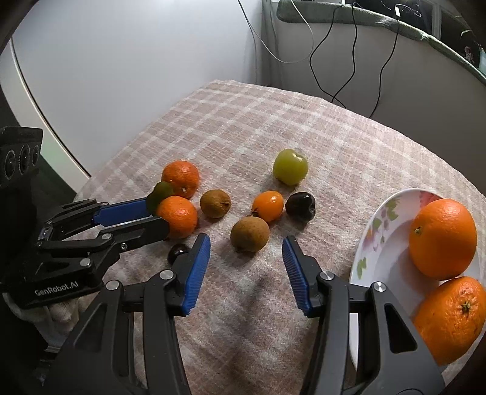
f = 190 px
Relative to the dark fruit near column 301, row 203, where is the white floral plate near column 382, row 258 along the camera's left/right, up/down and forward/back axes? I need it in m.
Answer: 0.062 m right, 0.042 m down, 0.036 m back
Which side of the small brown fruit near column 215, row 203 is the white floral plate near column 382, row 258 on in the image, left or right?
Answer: Right
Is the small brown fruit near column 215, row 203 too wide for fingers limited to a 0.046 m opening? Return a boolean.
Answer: False
